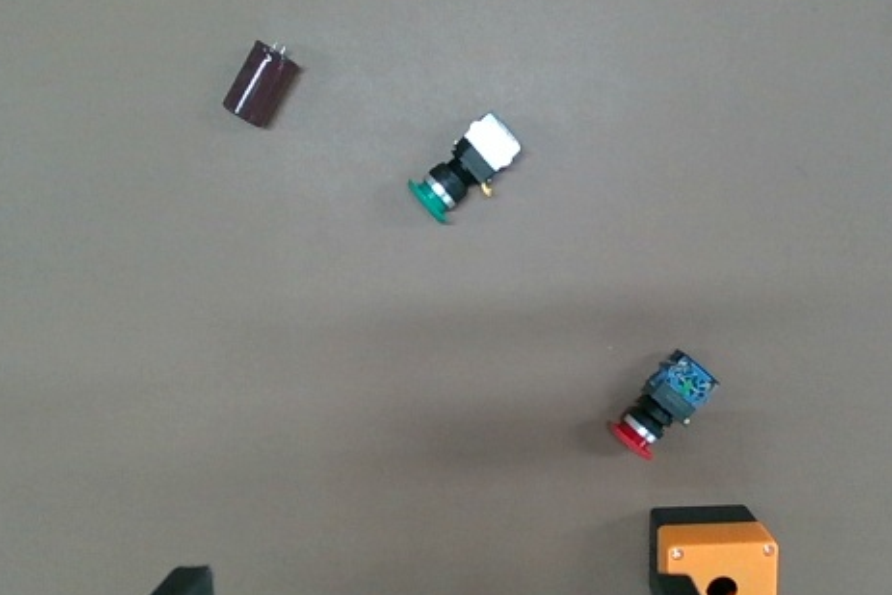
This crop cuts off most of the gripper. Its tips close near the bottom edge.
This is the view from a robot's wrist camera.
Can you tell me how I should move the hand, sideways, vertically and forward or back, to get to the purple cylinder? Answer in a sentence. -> It's 13 cm to the left, 18 cm up and 36 cm forward.
